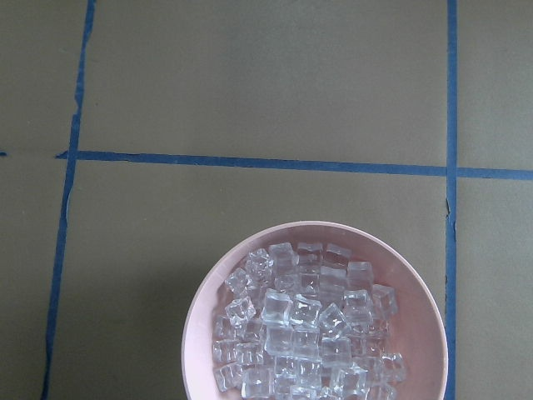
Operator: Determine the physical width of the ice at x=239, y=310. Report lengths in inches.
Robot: I'd estimate 1.0 in.
